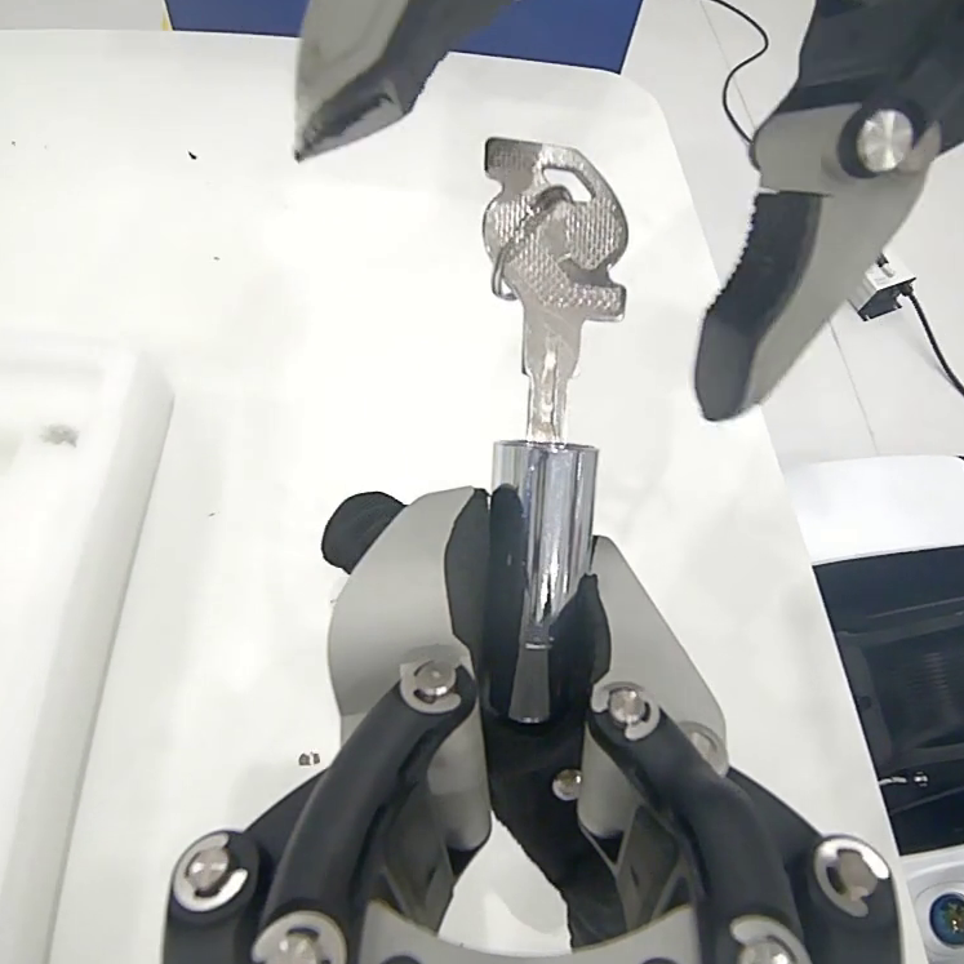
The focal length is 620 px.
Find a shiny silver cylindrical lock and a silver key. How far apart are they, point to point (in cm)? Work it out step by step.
Shiny silver cylindrical lock: pixel (541, 483), depth ≈ 10.9 cm
Silver key: pixel (552, 245), depth ≈ 10.6 cm
Gap in the image plane ≈ 4.1 cm
Depth gap = 10.9 - 10.6 = 0.3 cm
Total distance = sqrt(gap in the image plane^2 + depth gap^2) = sqrt(4.1^2 + 0.3^2) = 4.1 cm
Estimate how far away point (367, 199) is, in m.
0.411
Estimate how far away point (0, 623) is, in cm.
24.4
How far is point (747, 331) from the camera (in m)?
0.102
